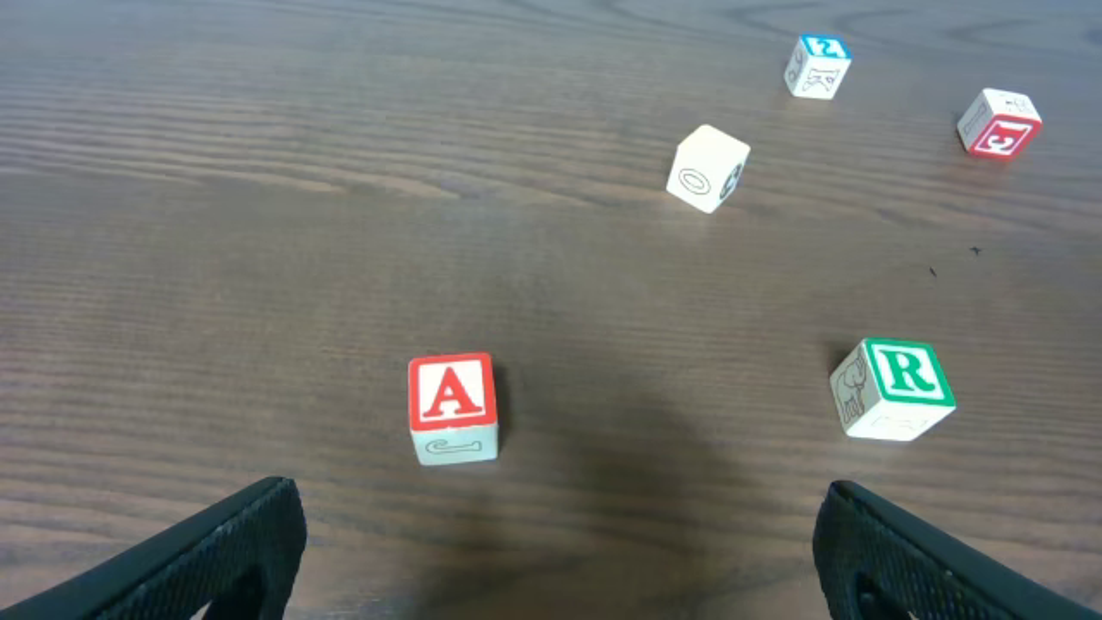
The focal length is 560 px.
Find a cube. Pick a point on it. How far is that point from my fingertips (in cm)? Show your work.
Where the fingertips would meet: at (550, 509), depth ≈ 9.5 cm
Cube: at (710, 161), depth ≈ 29.0 cm
Forward = object depth - fingertip depth = 29.0 - 9.5 = 19.5 cm
Right of the fingertips ≈ 8.1 cm
Down from the fingertips ≈ -11.2 cm
Distance = √(forward² + right² + down²) = √(19.5² + 8.1² + (-11.2)²) = 23.9 cm
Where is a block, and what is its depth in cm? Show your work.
Location: (889, 386)
Edge pixels: (876, 339), (906, 440)
Apparent size = √((906 - 876)² + (440 - 339)²) = 105 px
True size ≈ 4.3 cm
Distance from the camera = focal length × true size / apparent size = 560 × 4.3 / 105 = 22.9 cm
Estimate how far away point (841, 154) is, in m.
0.35
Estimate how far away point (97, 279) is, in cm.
25.1
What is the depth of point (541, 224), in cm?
29.4
